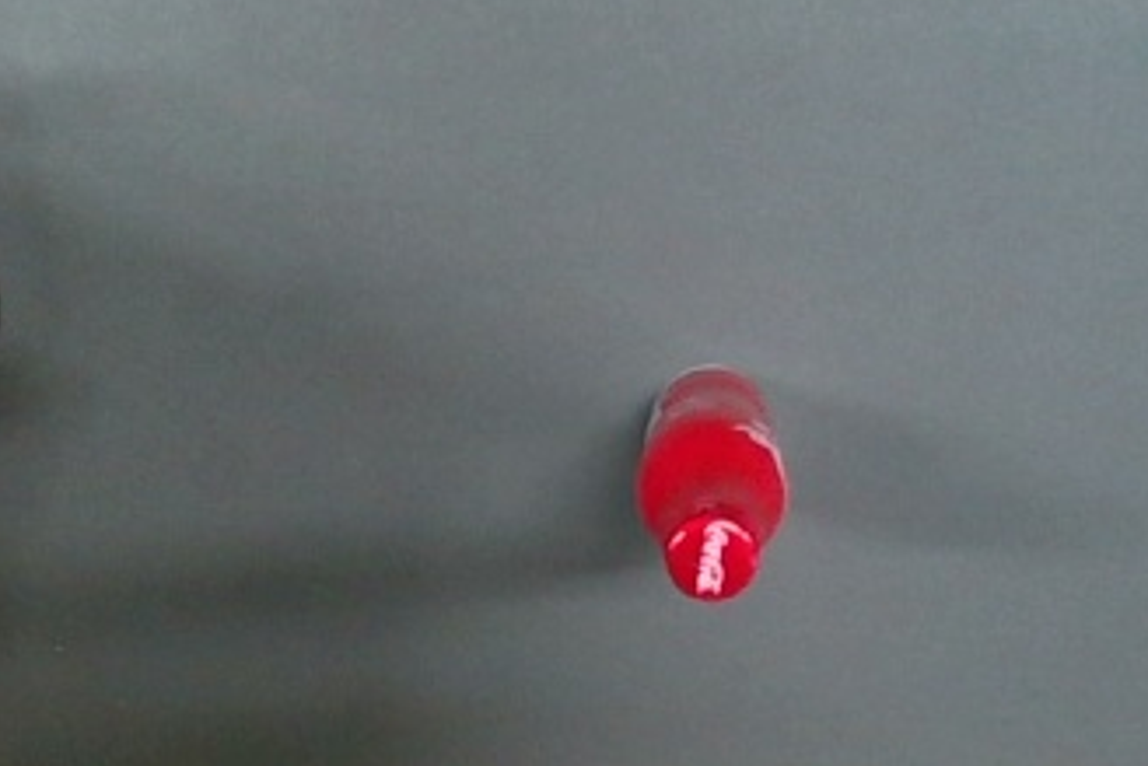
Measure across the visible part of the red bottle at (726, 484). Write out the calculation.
Real size: about 4.9 cm
Opposite edges: (638, 484), (785, 484)
Size in pixels = 785 - 638 = 147 px
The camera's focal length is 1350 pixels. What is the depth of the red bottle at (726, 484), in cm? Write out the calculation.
Distance from the camera = focal length * real size / size in pixels = 1350 * 4.9 / 147 = 45.0 cm
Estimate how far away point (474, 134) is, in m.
0.55
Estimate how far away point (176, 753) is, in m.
0.64
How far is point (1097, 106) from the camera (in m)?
0.53
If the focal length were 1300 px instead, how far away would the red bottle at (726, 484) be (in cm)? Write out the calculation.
Distance from the camera = focal length * real size / size in pixels = 1300 * 4.9 / 147 = 43.3 cm
